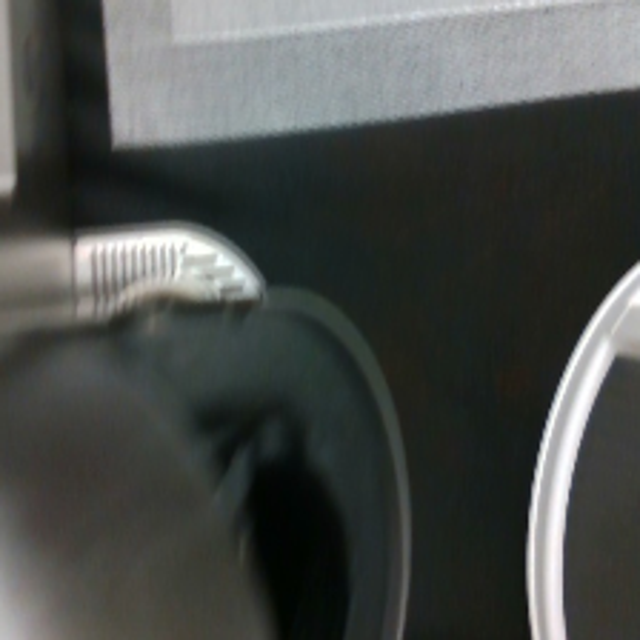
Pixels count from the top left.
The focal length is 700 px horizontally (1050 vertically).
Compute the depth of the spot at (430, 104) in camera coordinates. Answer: From the lens, the spot at (430, 104) is about 471 millimeters away.
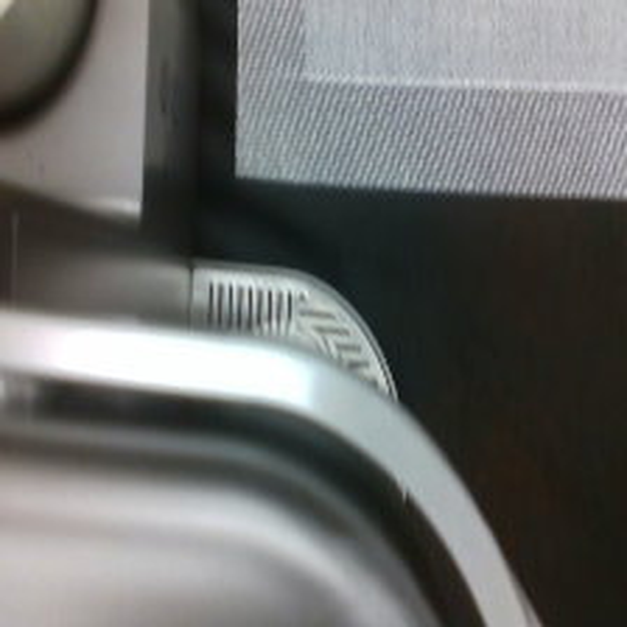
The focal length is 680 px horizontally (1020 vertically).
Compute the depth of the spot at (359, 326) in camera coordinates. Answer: From the lens, the spot at (359, 326) is about 392 millimeters away.
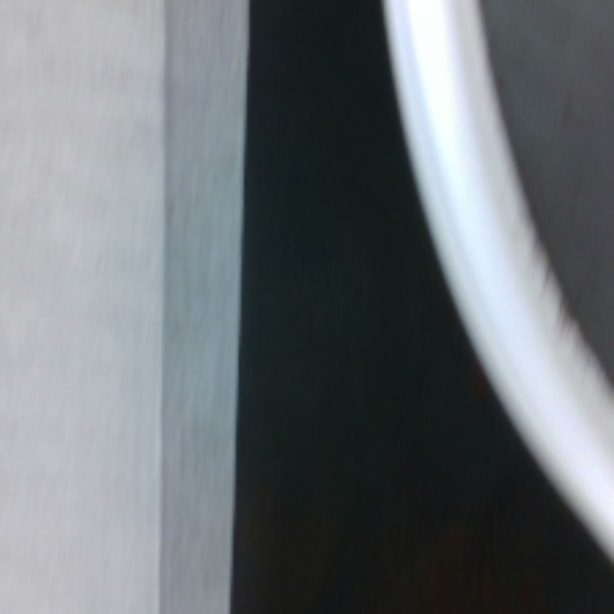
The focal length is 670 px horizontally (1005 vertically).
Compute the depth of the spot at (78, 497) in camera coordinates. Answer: From the lens, the spot at (78, 497) is about 383 millimeters away.
